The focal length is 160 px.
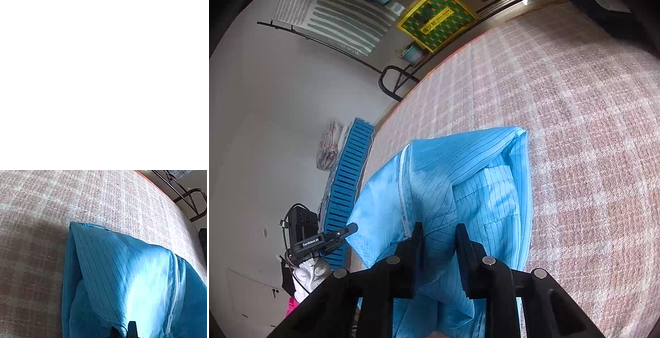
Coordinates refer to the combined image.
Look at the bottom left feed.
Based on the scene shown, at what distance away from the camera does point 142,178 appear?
19.26 inches

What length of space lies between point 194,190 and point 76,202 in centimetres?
144.0

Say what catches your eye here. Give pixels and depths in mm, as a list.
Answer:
- blue pinstriped zip-up garment (127, 281): 129 mm

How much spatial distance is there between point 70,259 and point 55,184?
163mm

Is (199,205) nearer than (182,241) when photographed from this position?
No

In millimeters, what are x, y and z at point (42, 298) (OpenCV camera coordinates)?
(-73, 50, 180)

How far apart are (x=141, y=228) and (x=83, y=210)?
5.46 inches

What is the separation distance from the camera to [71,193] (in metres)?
0.278

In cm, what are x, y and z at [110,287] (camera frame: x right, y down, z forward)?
(0.5, 2.6, 12.4)

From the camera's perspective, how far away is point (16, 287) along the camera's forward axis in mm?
168

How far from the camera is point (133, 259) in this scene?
14.9 centimetres

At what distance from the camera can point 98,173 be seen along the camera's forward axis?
354mm

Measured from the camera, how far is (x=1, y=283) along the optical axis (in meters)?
0.160

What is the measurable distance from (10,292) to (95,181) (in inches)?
10.83

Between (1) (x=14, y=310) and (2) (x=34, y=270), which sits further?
(2) (x=34, y=270)

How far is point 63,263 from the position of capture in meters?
0.215

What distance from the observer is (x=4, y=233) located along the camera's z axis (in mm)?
186

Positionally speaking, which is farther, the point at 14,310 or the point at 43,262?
the point at 43,262
